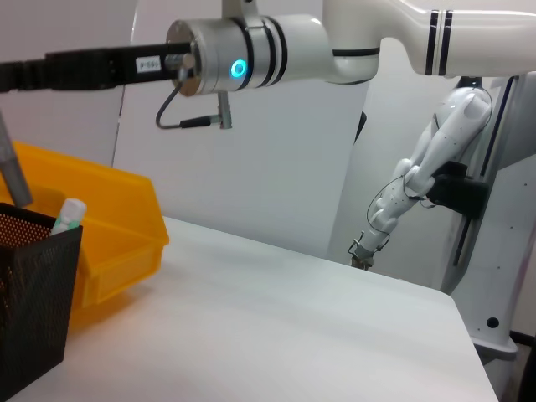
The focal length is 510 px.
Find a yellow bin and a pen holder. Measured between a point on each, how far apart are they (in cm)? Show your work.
Yellow bin: pixel (110, 243), depth ≈ 54.7 cm
Pen holder: pixel (29, 293), depth ≈ 33.1 cm
Difference in the image plane ≈ 2.0 cm
Depth difference = 54.7 - 33.1 = 21.6 cm
Total distance = √(difference in the image plane² + depth difference²) = √(2.0² + 21.6²) = 21.7 cm
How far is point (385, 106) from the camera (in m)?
2.436
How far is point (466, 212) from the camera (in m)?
1.893
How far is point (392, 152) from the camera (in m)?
2.469
